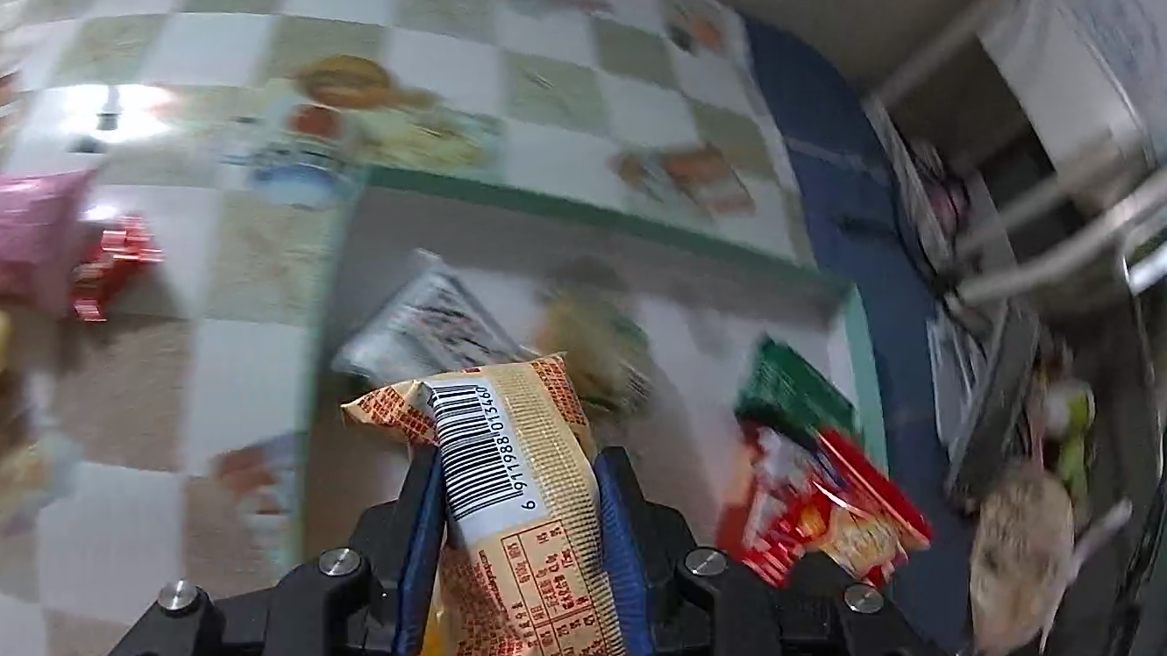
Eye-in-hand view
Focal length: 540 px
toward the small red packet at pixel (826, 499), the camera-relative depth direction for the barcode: farther
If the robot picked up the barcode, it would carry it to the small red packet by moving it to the right in the frame.
